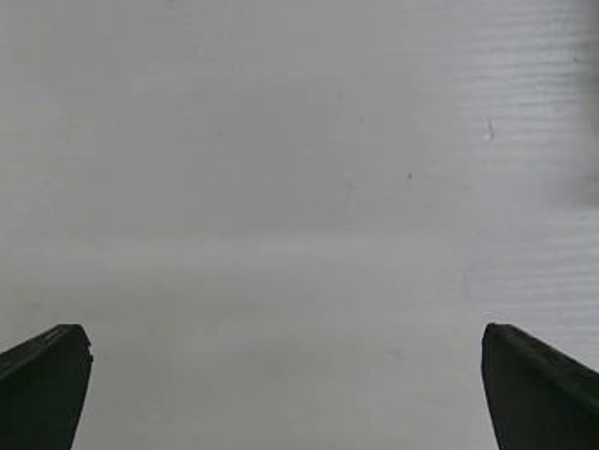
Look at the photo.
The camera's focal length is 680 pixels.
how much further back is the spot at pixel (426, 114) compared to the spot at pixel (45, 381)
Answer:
129 mm
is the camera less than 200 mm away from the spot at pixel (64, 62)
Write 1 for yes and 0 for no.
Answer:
0
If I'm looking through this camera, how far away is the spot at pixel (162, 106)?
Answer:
276 mm
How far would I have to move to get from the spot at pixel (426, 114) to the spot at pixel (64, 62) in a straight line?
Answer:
150 mm
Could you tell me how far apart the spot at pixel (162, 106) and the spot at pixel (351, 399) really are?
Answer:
140 mm
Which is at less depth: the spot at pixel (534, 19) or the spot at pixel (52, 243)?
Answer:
the spot at pixel (534, 19)
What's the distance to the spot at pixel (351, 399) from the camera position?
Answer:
266 mm
